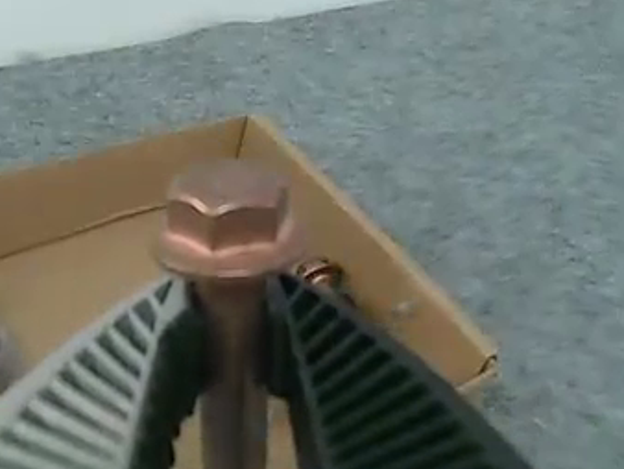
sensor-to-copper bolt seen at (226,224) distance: 112 mm.
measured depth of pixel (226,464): 140 mm.
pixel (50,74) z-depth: 555 mm.
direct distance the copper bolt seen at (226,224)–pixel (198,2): 546 mm.
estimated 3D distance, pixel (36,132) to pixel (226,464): 421 mm.
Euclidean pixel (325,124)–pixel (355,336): 456 mm.
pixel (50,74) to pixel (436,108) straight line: 267 mm.
